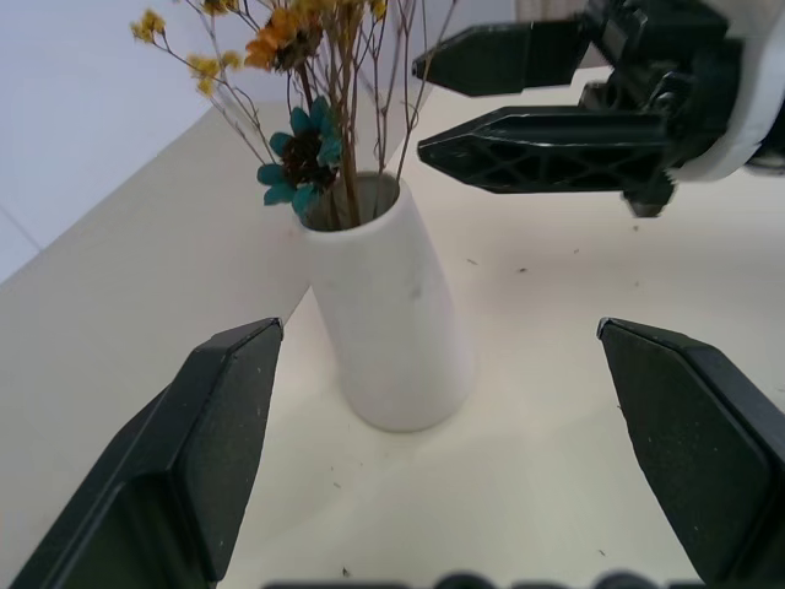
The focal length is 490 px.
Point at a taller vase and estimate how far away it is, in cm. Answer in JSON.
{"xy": [389, 319], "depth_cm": 23.5}
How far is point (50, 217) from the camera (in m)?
0.576
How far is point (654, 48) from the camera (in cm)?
14.9
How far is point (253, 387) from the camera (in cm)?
8.4
